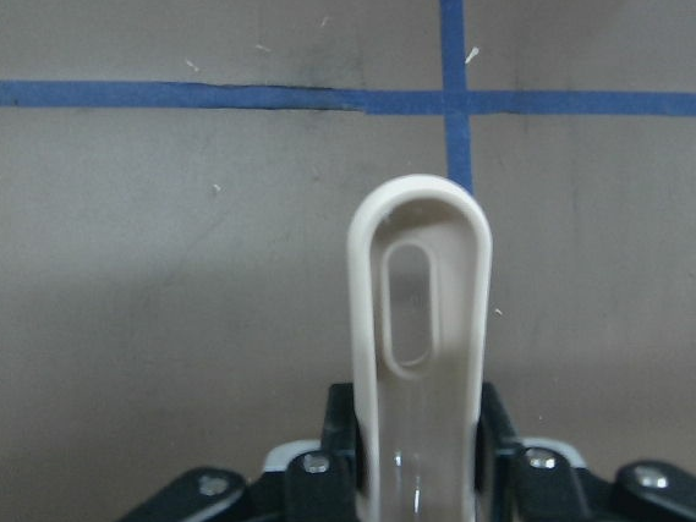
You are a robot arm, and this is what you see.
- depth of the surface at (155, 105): 0.224 meters.
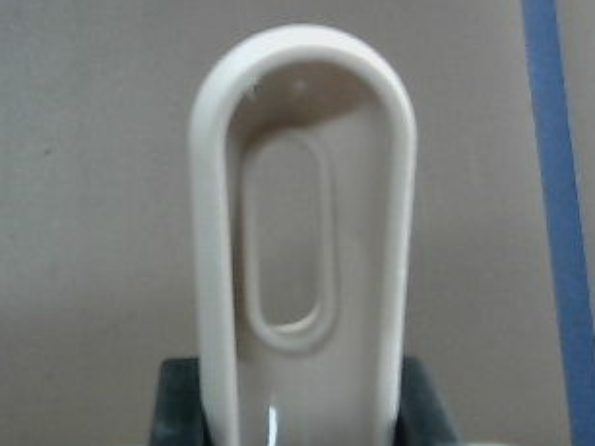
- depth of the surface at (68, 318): 0.229 meters.
